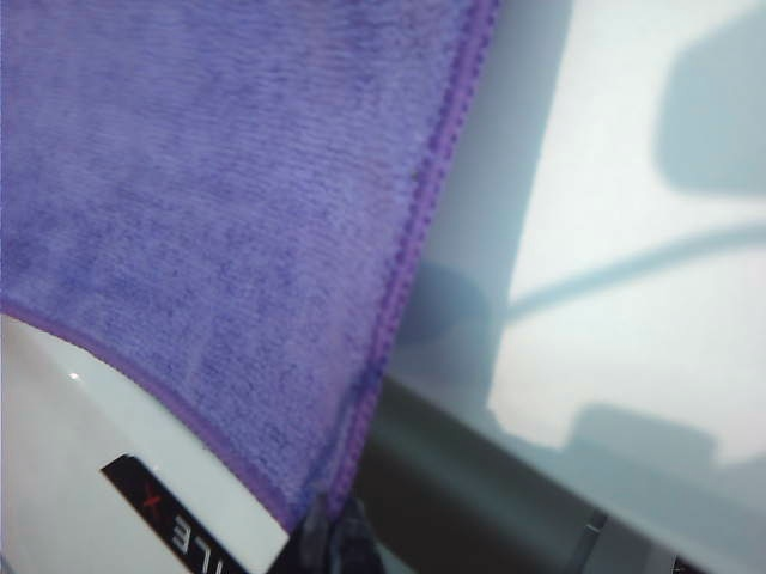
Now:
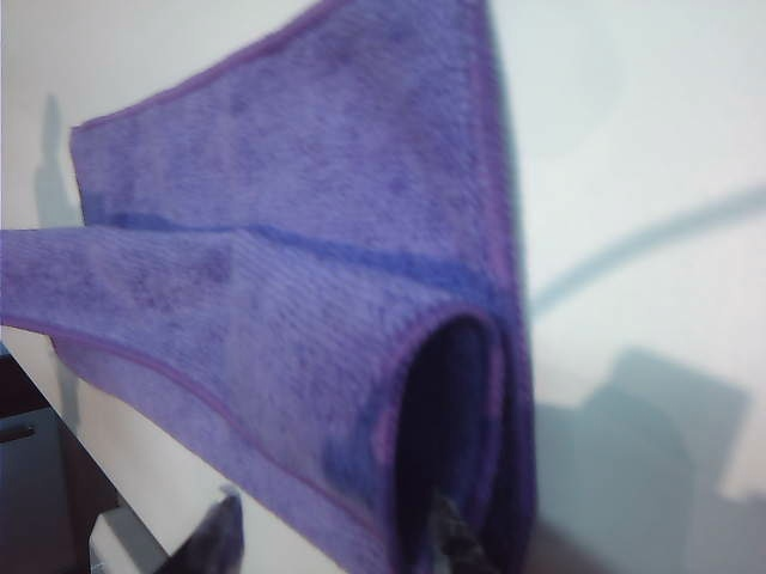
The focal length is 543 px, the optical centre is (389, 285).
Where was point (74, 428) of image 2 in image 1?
out of view
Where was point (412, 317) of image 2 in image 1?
moved
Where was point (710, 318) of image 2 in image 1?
out of view
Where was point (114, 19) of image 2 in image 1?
out of view
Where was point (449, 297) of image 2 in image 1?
moved
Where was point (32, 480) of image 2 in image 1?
out of view
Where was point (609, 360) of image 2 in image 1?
moved
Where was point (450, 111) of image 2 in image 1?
moved
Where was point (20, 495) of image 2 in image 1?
out of view
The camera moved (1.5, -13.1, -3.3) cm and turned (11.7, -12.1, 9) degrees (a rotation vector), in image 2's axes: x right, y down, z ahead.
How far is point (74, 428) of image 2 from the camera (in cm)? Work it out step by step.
In image 1: out of view, so can't triangulate
Depth: about 43.7 cm
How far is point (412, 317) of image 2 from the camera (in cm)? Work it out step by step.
In image 1: it moved, so can't triangulate
Depth: about 11.4 cm
